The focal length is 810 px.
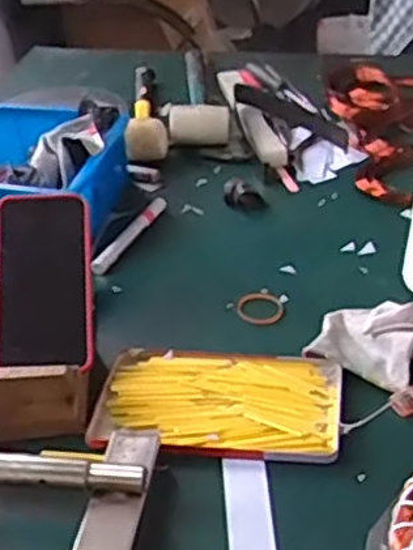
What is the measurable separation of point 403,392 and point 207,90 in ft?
2.10

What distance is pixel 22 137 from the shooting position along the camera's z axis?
998 millimetres

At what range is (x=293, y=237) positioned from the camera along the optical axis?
2.856 ft

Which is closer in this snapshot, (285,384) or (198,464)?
(198,464)

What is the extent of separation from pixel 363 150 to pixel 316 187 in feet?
0.39

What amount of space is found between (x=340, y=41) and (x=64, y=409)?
6.354 ft

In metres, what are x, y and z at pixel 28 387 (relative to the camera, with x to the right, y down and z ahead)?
(-0.135, 0.086, 0.619)

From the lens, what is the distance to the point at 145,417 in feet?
2.15

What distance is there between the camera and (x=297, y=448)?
60.8 centimetres

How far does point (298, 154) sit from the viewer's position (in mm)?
1015

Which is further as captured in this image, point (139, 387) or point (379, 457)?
point (139, 387)

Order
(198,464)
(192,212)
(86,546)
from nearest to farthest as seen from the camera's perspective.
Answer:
(86,546)
(198,464)
(192,212)

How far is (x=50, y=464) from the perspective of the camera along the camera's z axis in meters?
0.57

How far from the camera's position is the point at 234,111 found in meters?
1.03

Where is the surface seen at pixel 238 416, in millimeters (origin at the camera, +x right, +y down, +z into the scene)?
(26, 113, 643)

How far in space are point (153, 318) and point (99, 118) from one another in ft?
0.87

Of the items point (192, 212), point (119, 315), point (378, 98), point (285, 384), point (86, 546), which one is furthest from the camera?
point (378, 98)

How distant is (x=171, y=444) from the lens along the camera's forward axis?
61.5 cm

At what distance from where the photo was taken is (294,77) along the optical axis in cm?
123.0

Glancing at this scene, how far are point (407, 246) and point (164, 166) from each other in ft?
1.28

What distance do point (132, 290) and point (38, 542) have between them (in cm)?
34.0

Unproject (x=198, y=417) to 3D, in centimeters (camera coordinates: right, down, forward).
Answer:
(-0.7, 11.5, 64.7)

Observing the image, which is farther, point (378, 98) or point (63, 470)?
point (378, 98)
